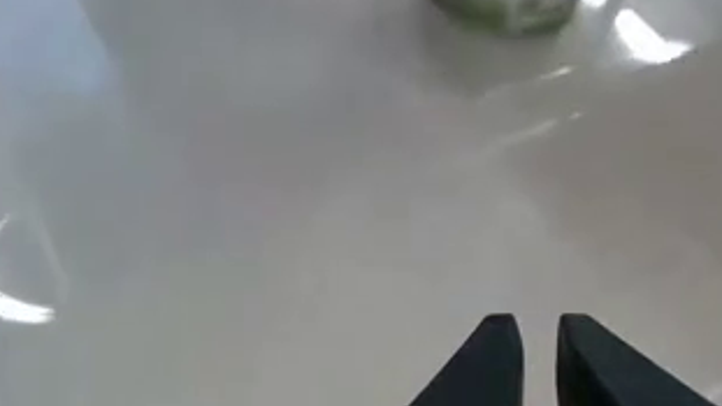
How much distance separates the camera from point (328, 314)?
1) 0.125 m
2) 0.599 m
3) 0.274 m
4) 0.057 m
3

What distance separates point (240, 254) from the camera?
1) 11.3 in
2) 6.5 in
1

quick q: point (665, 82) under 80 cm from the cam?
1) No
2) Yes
2

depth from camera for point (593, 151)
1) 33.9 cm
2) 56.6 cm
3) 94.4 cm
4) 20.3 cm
1

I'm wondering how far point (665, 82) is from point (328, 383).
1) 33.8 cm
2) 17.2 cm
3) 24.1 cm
3

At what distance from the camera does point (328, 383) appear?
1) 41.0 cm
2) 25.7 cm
2

